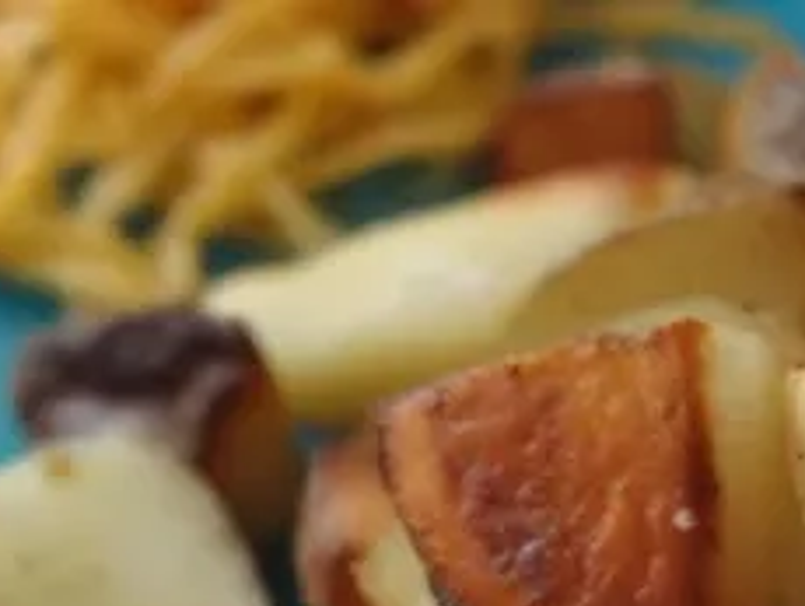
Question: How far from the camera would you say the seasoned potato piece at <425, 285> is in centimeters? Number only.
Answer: 35.4

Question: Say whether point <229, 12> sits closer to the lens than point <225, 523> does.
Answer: No

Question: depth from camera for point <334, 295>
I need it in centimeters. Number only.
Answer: 35.9

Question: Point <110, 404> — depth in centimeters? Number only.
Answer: 35.2

